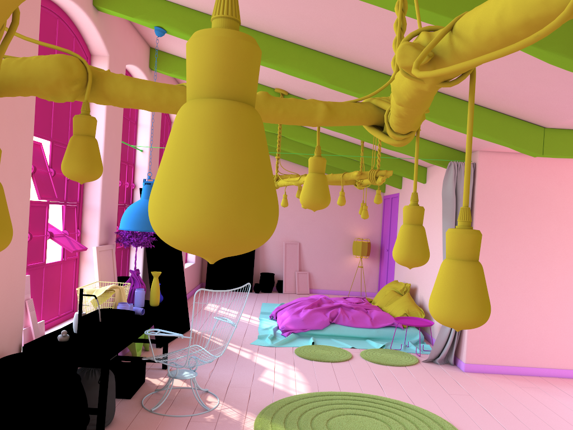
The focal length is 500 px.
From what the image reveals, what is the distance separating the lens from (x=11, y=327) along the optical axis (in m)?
3.68

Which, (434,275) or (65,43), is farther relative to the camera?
(434,275)

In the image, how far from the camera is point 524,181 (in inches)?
258

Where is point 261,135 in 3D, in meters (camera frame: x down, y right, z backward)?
(-0.06, -0.02, -0.38)

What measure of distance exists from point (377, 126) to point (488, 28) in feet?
3.24

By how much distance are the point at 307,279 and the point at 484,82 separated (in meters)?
8.72

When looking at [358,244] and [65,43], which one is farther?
[358,244]

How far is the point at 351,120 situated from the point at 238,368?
5.12 metres

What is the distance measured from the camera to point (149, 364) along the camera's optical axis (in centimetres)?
608

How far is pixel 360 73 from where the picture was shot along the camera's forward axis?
4.83 m

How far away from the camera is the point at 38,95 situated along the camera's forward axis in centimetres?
132

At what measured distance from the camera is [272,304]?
10.6 m

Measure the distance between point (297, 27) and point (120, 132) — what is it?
2.57 metres

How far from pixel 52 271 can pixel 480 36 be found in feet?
15.9

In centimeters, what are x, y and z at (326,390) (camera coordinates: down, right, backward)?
(190, 45, -554)

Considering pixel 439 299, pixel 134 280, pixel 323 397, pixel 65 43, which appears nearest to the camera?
pixel 439 299

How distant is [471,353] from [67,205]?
5.27 m

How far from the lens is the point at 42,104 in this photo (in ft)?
14.4

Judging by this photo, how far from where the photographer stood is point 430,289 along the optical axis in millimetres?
8288

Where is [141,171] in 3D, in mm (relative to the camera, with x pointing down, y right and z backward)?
(-705, -2077, -7127)

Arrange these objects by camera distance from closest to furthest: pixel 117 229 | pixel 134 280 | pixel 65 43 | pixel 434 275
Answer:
pixel 65 43
pixel 134 280
pixel 117 229
pixel 434 275

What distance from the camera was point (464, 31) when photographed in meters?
0.74

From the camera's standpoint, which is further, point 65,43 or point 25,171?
point 65,43
